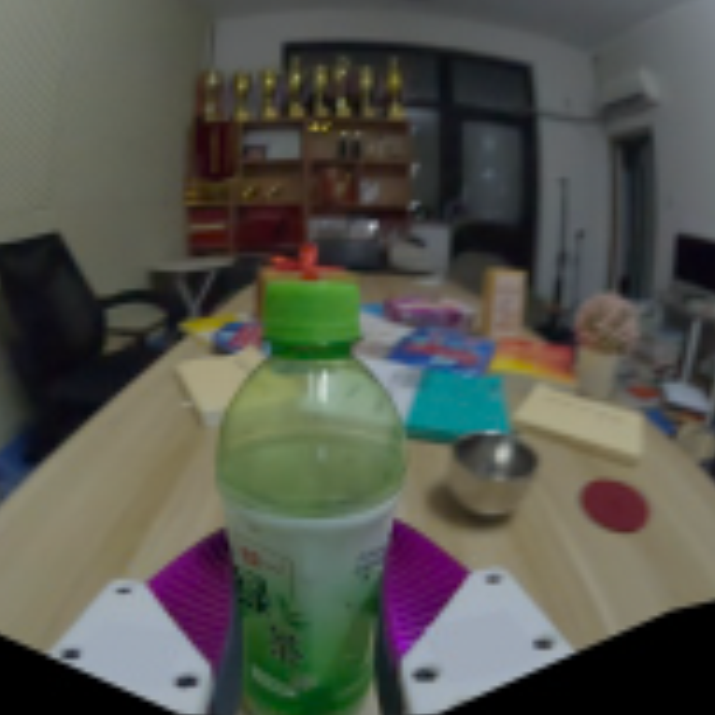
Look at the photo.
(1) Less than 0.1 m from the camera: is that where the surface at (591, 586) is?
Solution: No
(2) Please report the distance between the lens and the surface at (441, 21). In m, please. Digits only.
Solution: 2.60
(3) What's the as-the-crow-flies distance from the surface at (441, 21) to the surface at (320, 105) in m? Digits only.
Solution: 1.49
